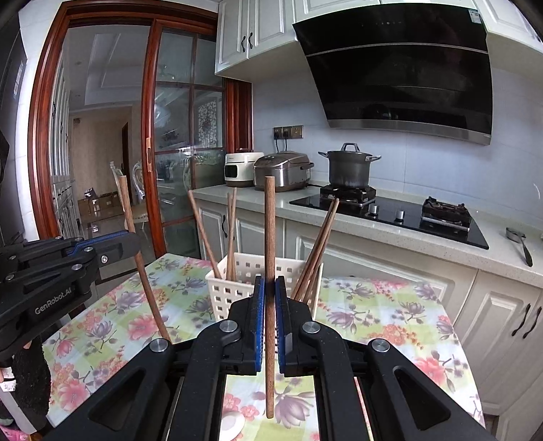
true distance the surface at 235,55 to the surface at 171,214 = 119.7 centimeters
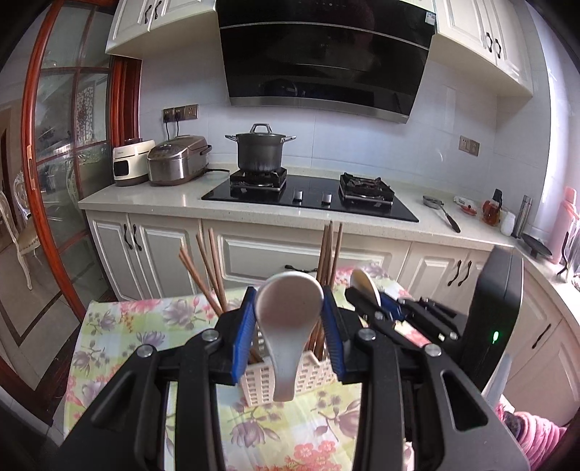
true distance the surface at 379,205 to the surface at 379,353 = 84.7 centimeters
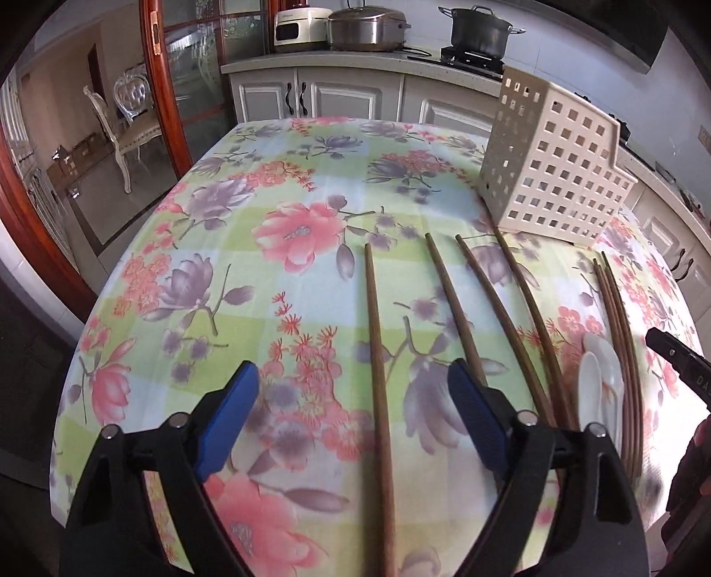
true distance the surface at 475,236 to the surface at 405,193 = 8.1 centimeters
